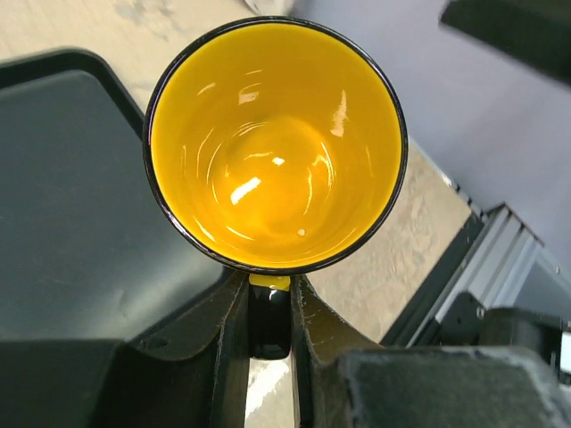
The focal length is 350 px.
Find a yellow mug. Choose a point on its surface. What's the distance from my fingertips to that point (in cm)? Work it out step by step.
Where the fingertips would meet: pixel (271, 274), depth ≈ 14.8 cm
Yellow mug: pixel (277, 146), depth ≈ 16.1 cm
Forward = object depth − fingertip depth = 16.1 − 14.8 = 1.3 cm
Right of the fingertips ≈ 0.2 cm
Down from the fingertips ≈ -5.7 cm
Total distance = √(forward² + right² + down²) = √(1.3² + 0.2² + (-5.7)²) = 5.8 cm
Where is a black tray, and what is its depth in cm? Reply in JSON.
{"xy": [95, 265], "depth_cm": 35.4}
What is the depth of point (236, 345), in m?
0.10
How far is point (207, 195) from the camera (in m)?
0.15
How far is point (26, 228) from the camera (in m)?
0.34
